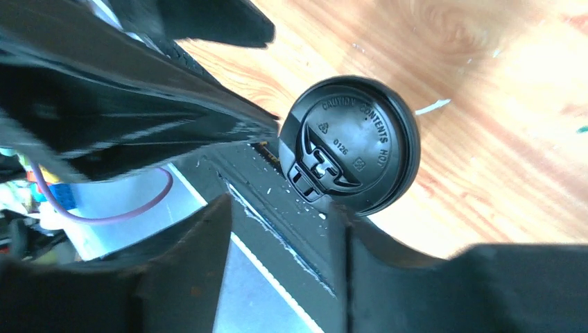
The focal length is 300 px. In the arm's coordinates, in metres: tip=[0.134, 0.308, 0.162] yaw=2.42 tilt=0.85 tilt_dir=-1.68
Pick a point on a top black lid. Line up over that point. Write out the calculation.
Top black lid: pixel (349, 143)
Where the gripper would land: (323, 179)
Error right in the picture ≈ 0.016 m
Error up in the picture ≈ 0.024 m
Picture right, in the arm's axes = (cos(yaw), sin(yaw)) = (cos(2.42), sin(2.42)) = (-0.751, 0.661)
Picture up, in the arm's axes = (-sin(yaw), cos(yaw)) = (-0.661, -0.751)
Move = error right × picture right + error up × picture up = 0.016 × (-0.751, 0.661) + 0.024 × (-0.661, -0.751) = (-0.028, -0.007) m
Target = tip + move = (0.134, 0.308) + (-0.028, -0.007) = (0.106, 0.301) m
Length of the move = √((-0.028)² + (-0.007)²) = 0.029 m
Lined up before moving (within 0.02 m)? 0.029 ≥ 0.02, so no
